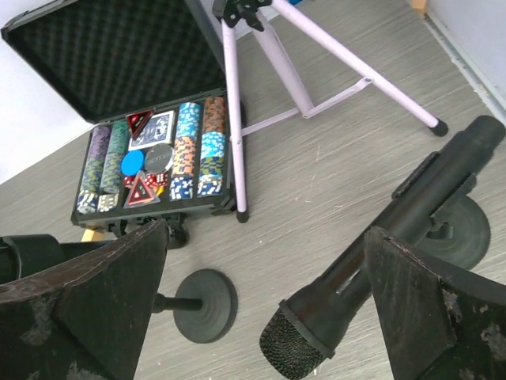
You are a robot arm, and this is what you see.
How far from the tips of my gripper is the microphone at column 307, row 326 (centimetres)? Number only.
=> 10
